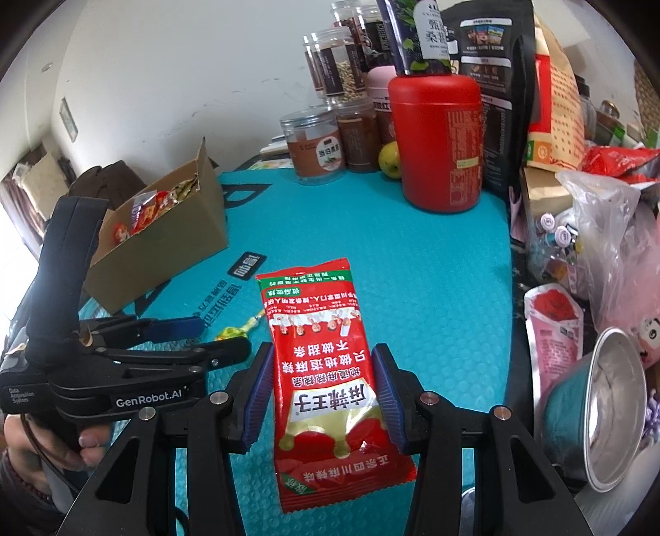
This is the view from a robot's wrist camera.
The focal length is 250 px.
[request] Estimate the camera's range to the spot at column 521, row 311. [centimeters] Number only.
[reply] 16.3
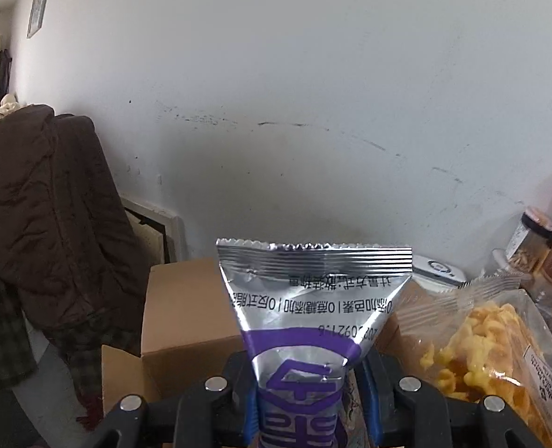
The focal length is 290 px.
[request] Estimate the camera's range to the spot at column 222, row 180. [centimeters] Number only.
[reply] 60.0
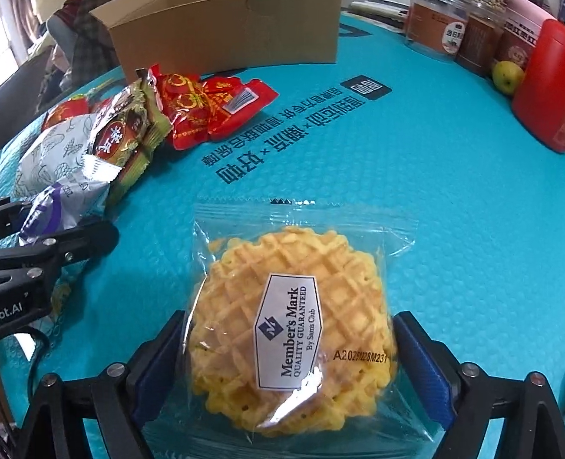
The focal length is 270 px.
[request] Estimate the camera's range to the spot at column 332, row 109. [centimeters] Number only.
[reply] 19.5
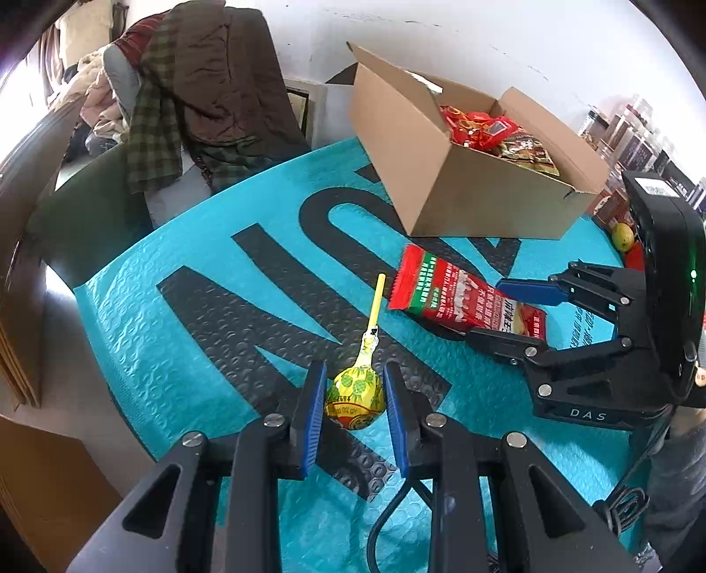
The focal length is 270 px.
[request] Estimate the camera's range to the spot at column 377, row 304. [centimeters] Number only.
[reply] 14.7
